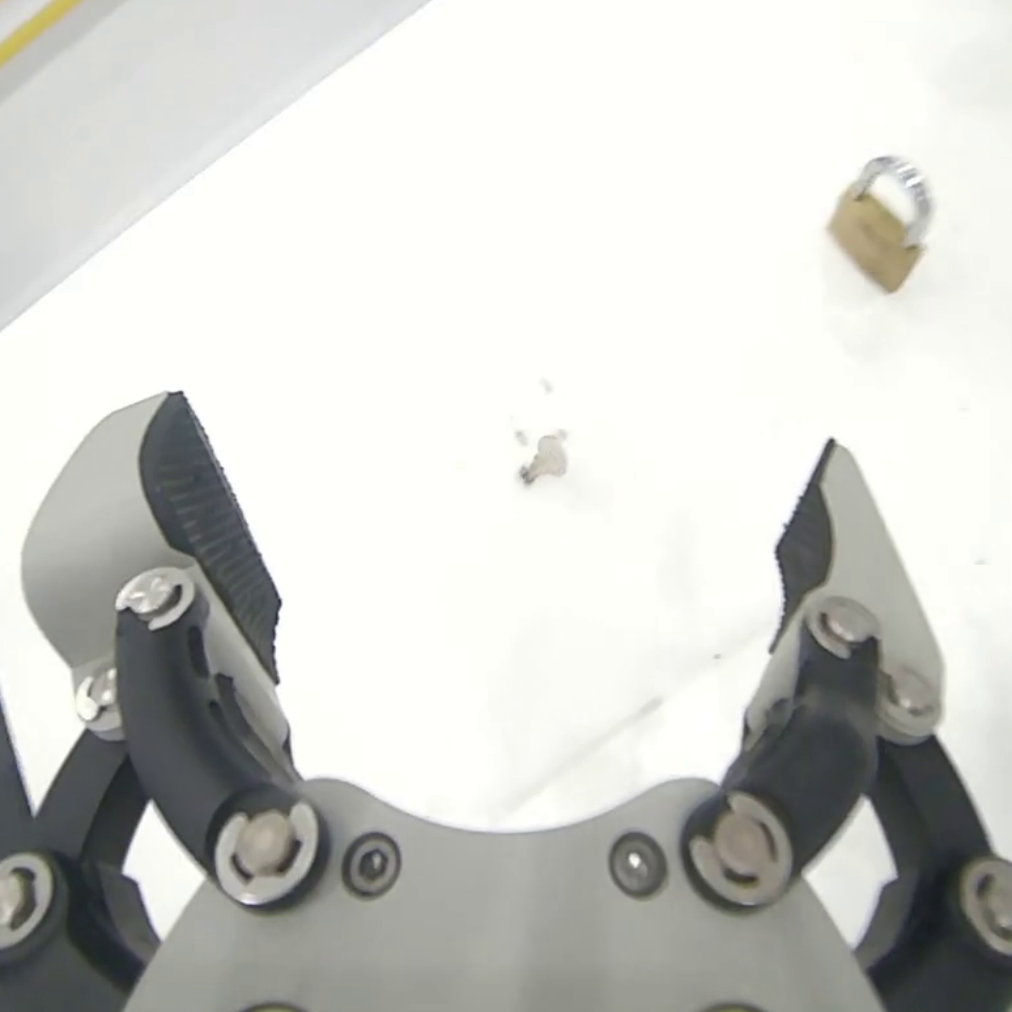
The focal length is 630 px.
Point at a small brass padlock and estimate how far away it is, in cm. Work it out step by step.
Location: (876, 238)
Edges: (855, 260), (924, 176)
Size in the image = √((924 − 855)² + (260 − 176)²) = 109 px
Physical size ≈ 4.8 cm
Depth = focal length × physical size / size in the image = 630 × 4.8 / 109 = 27.7 cm
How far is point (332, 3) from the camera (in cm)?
130.1
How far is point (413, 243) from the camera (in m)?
0.35
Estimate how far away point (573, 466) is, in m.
0.30
